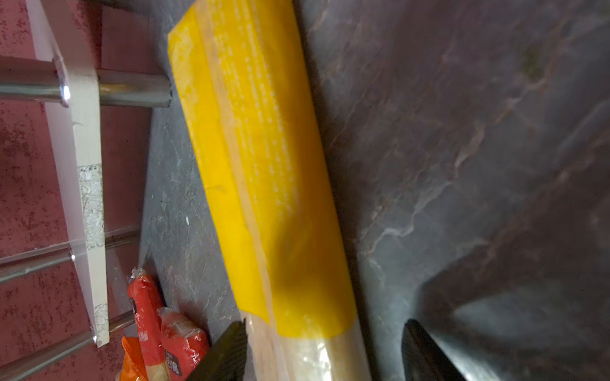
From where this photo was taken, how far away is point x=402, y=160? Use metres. 0.092 metres.
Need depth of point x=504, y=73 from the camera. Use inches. 2.6 inches.
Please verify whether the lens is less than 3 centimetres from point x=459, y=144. No.
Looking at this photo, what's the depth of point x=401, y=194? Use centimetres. 9.4 centimetres.
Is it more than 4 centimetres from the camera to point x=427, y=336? Yes.
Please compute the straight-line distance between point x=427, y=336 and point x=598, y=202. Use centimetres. 5.6 centimetres.
